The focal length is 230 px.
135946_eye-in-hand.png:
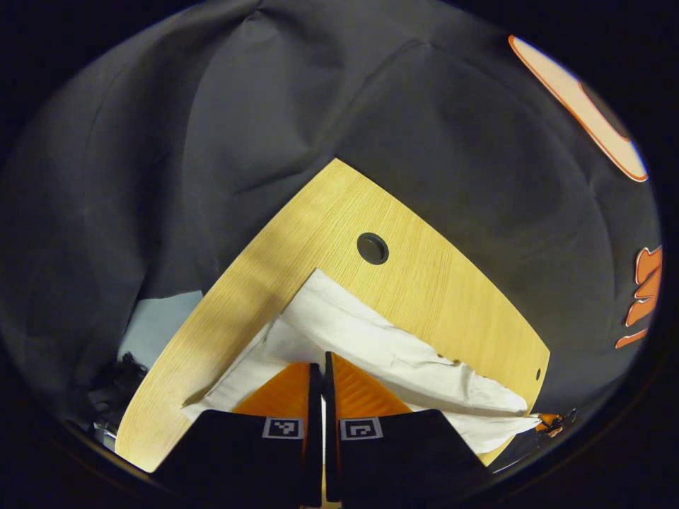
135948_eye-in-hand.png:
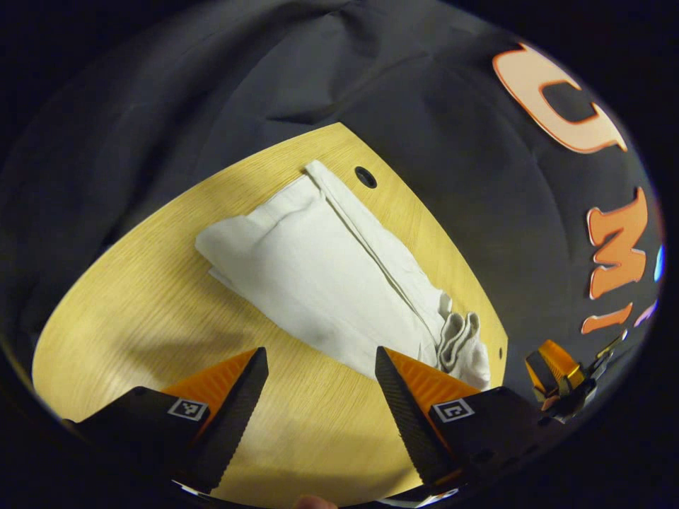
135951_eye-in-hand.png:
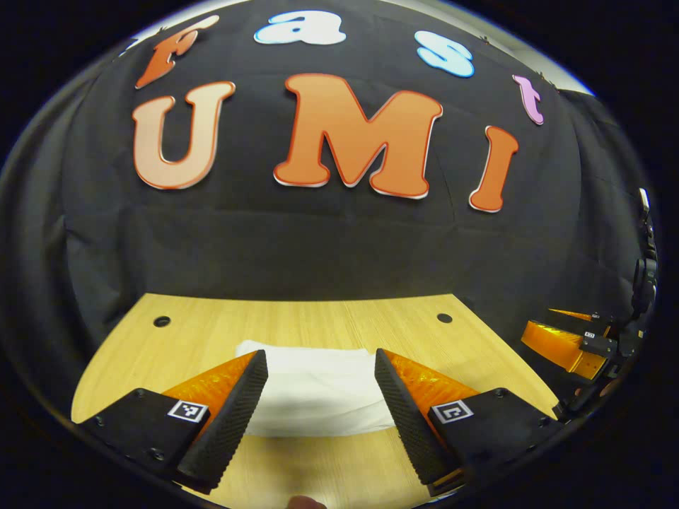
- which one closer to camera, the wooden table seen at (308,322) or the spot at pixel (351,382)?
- The spot at pixel (351,382).
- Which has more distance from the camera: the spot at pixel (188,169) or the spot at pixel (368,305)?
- The spot at pixel (368,305).
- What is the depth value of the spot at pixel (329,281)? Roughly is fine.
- 27 inches.
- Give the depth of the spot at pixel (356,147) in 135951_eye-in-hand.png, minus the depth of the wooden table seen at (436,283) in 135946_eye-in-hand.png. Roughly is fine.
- 4 inches.
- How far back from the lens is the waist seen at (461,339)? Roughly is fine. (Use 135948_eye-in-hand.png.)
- 15 inches.
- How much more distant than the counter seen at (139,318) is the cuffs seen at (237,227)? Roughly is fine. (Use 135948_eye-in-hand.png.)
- 4 inches.
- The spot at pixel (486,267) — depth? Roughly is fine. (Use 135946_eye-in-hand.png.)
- 16 inches.
